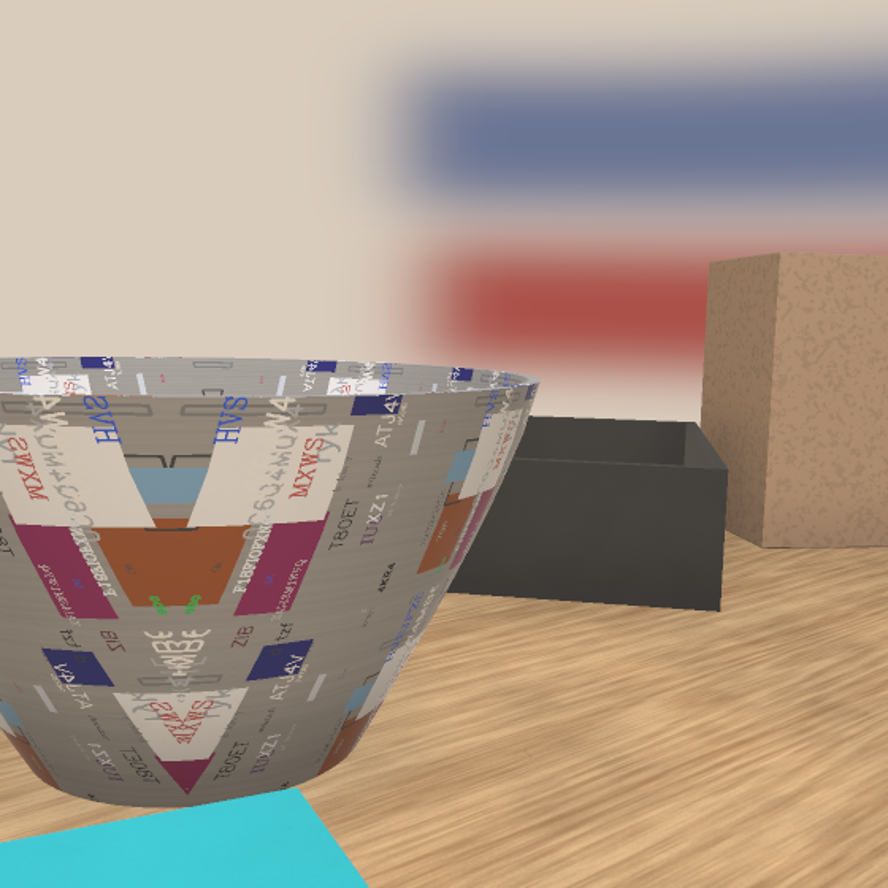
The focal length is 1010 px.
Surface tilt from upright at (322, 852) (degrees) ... 90
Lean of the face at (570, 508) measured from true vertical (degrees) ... 0
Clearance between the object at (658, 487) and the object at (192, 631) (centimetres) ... 8.7
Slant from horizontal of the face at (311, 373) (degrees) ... 74
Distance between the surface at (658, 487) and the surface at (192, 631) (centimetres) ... 27.2
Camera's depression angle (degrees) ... 7
